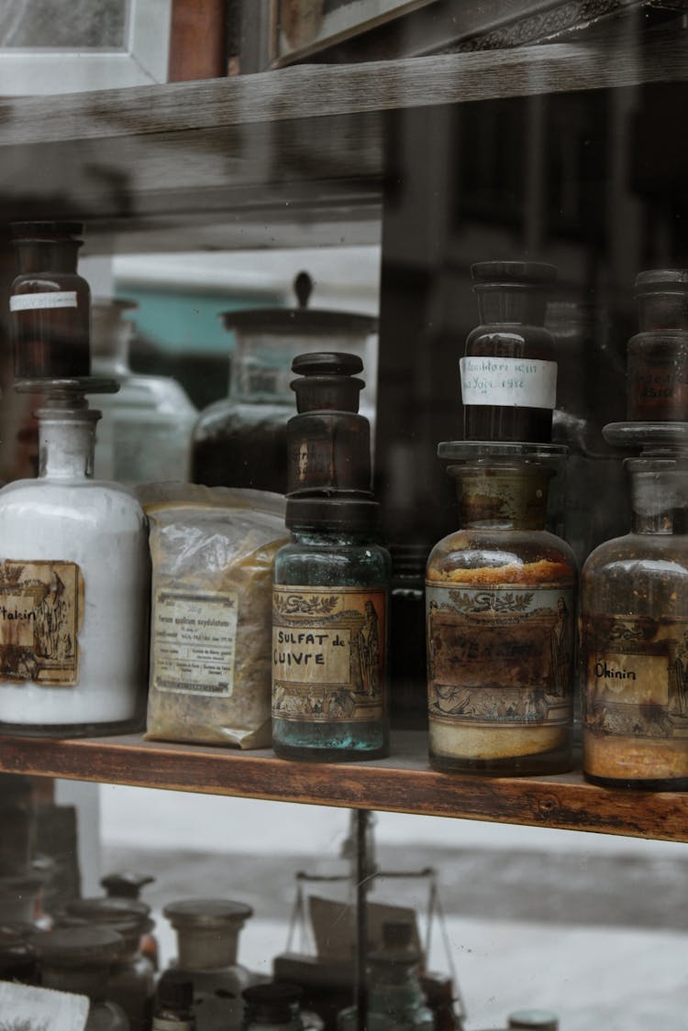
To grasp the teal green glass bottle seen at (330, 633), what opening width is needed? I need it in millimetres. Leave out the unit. 62
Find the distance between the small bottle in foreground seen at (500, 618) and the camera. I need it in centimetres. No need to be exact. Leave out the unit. 100
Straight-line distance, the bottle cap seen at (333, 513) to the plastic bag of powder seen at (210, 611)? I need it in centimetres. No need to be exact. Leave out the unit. 10
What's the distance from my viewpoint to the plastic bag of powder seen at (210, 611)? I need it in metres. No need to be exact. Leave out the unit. 1.10
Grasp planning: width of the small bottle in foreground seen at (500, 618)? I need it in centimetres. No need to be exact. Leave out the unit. 8
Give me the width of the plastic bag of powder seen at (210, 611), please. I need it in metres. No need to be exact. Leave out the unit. 0.07
